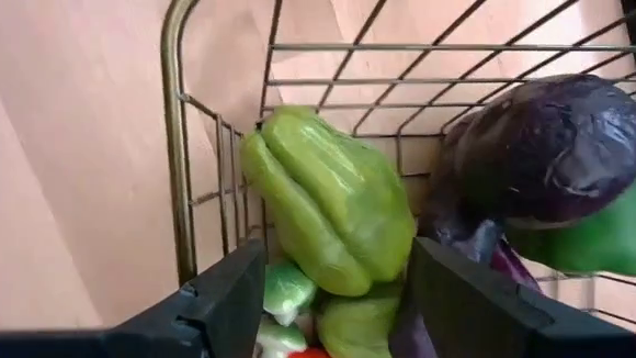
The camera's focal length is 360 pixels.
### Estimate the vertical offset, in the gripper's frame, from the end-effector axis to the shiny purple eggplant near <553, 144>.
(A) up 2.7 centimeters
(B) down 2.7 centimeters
A

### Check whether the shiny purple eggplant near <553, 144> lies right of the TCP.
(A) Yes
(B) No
A

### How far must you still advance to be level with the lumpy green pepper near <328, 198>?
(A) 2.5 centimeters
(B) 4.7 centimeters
B

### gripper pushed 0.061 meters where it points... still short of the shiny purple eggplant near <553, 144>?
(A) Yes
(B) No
B

